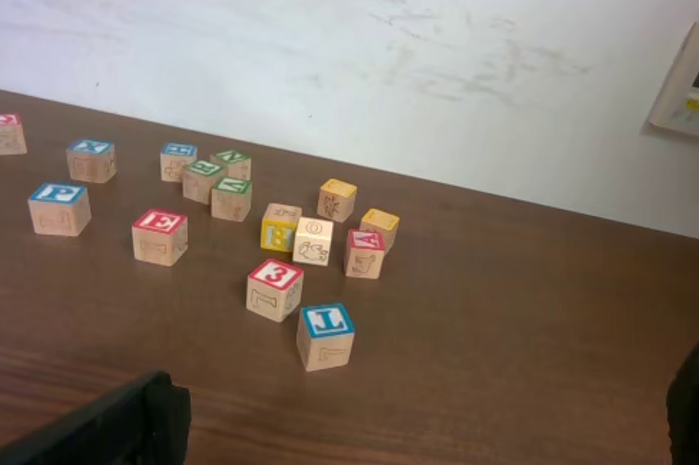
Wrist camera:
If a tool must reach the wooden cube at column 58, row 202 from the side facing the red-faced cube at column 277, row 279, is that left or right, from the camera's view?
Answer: right
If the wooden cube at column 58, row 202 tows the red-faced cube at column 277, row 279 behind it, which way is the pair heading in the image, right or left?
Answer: left
